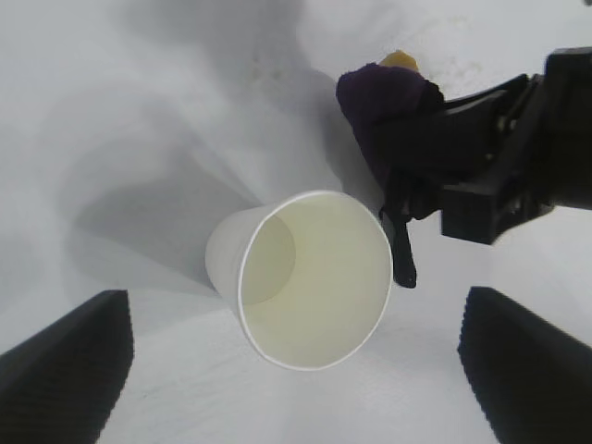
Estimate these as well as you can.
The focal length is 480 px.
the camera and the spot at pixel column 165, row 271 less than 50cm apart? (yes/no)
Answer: yes
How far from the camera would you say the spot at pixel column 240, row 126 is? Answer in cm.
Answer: 24.1cm
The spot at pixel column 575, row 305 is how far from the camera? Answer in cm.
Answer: 37.2cm
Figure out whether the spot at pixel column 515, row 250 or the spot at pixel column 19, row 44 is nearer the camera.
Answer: the spot at pixel column 19, row 44
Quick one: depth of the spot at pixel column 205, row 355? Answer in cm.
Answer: 23.6cm
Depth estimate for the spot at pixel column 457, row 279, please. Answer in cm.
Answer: 31.4cm
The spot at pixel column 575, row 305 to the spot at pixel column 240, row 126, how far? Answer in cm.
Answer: 30.0cm
